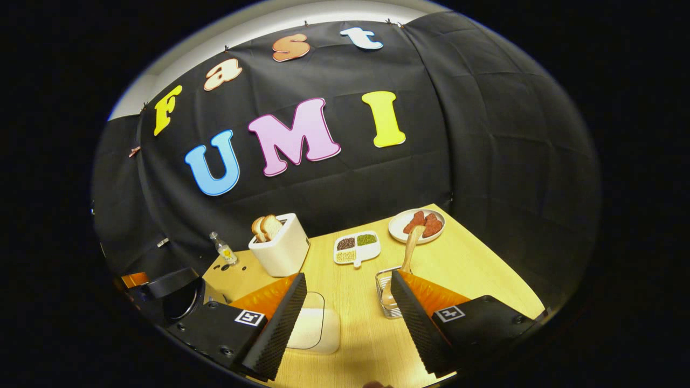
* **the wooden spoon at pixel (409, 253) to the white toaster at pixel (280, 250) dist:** 36 cm
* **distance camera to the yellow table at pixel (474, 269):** 32 cm
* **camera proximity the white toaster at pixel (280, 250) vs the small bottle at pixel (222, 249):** the white toaster
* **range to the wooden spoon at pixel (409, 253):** 30 cm
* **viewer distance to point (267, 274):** 54 cm
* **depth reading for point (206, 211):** 69 cm
